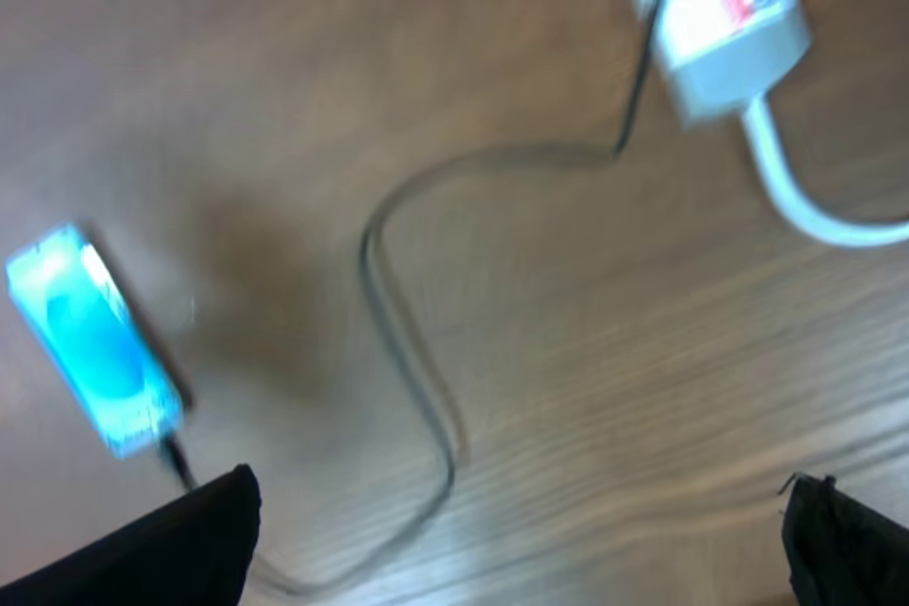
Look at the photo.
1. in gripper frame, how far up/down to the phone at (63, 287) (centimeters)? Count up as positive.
-7.1
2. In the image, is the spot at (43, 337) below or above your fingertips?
above
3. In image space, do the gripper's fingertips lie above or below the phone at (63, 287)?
below
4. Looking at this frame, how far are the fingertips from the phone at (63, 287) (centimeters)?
41.2
